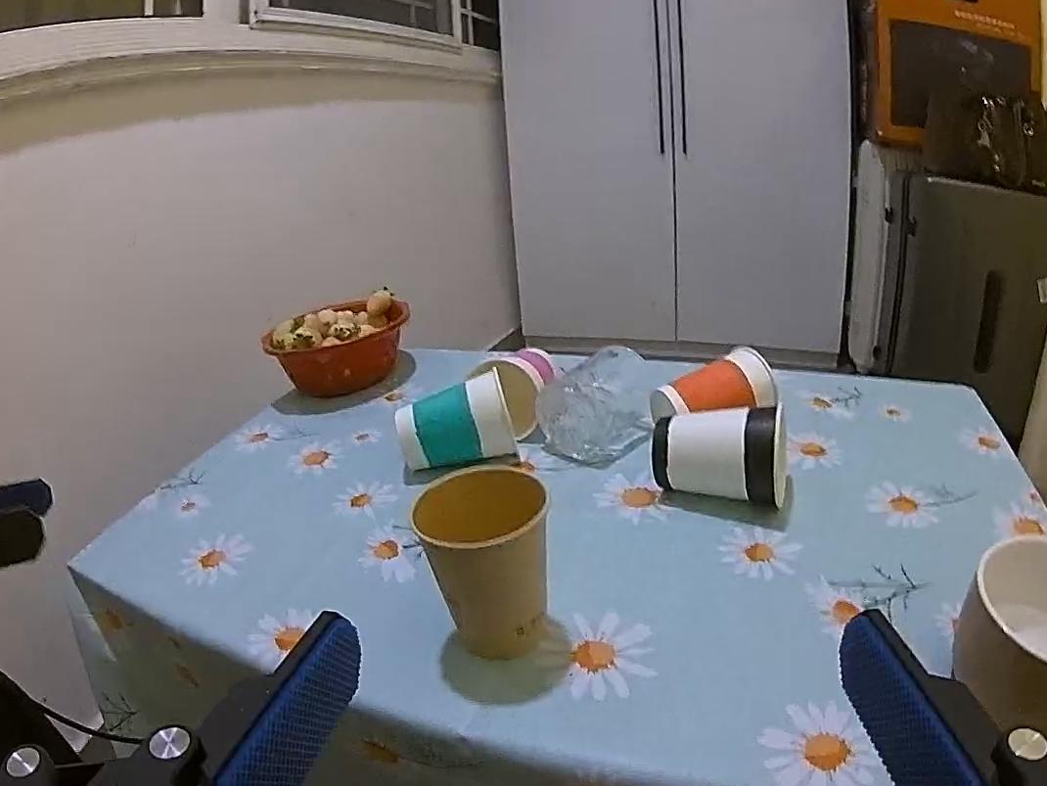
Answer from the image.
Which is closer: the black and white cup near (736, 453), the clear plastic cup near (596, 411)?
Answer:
The black and white cup.
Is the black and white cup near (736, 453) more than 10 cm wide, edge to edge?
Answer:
No.
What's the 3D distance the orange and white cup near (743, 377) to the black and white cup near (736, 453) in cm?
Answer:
About 11.0 cm.
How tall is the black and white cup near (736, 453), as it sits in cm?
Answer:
About 6.6 cm.
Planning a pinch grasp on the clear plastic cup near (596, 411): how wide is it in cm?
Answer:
About 11.3 cm.
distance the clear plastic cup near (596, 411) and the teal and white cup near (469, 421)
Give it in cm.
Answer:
About 10.3 cm.
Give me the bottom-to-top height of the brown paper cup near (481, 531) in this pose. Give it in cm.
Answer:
About 8.6 cm.
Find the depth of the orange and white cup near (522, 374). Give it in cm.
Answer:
About 50.7 cm.
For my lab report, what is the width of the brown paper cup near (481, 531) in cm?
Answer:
About 5.7 cm.
